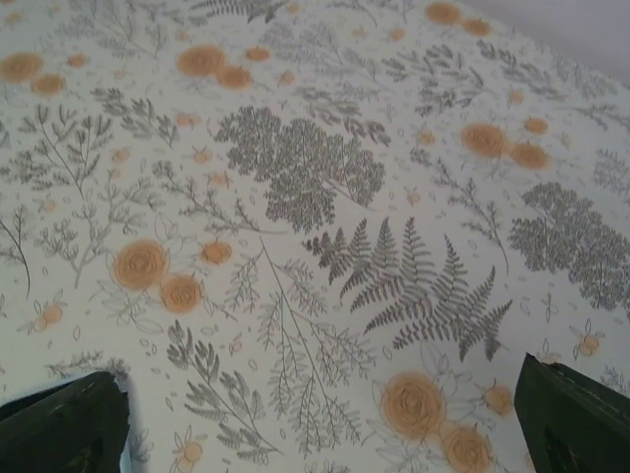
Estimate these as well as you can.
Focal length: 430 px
Give me the depth of the surface at column 313, row 437. [millimetres]
262
Determine whether the surface at column 591, row 187 is located at a distance greater than 300 mm from the camera.
Yes.
Which of the surface at column 515, row 368 or the surface at column 361, row 133 is the shorter distance from the camera?
surface at column 515, row 368
Is the surface at column 155, row 441 or the surface at column 139, row 295 the nearer one?
surface at column 155, row 441
Give me the range from the camera to the surface at column 236, row 96. [millimetres]
400
